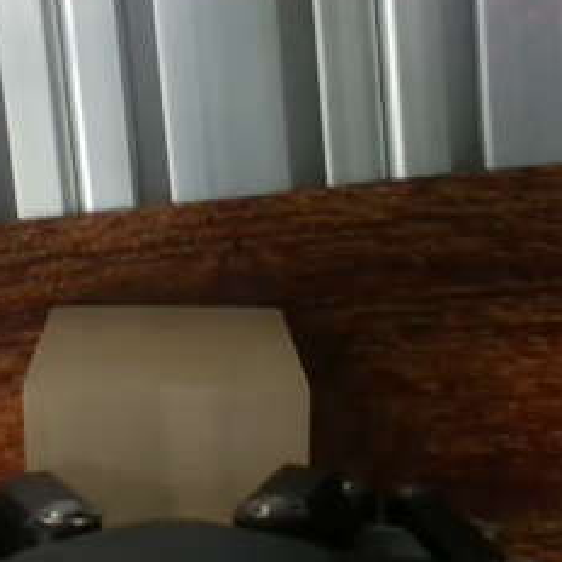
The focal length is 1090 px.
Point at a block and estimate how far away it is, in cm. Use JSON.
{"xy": [165, 408], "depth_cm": 18.7}
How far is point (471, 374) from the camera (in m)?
0.28
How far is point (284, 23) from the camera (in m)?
0.27
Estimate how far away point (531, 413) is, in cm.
28.1
